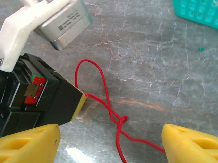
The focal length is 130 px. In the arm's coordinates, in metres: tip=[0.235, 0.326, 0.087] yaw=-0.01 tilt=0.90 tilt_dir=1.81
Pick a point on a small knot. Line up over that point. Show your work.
Small knot: pixel (118, 119)
Where the gripper would land: (129, 133)
Offset right in the image ≈ -0.012 m
Offset up in the image ≈ 0.016 m
Image right, in the arm's axes = (cos(yaw), sin(yaw)) = (cos(-0.01), sin(-0.01)) = (1.000, -0.010)
Image up, in the arm's axes = (-sin(yaw), cos(yaw)) = (0.010, 1.000)
Move = offset right · image right + offset up · image up = -0.012 · (1.000, -0.010) + 0.016 · (0.010, 1.000) = (-0.012, 0.016) m
Target = tip + move = (0.235, 0.326) + (-0.012, 0.016) = (0.223, 0.342) m
Length of the move = √((-0.012)² + 0.016²) = 0.02000 m
Lined up to begin with (within 0.02 m)? 0.02000 ≥ 0.02, so no
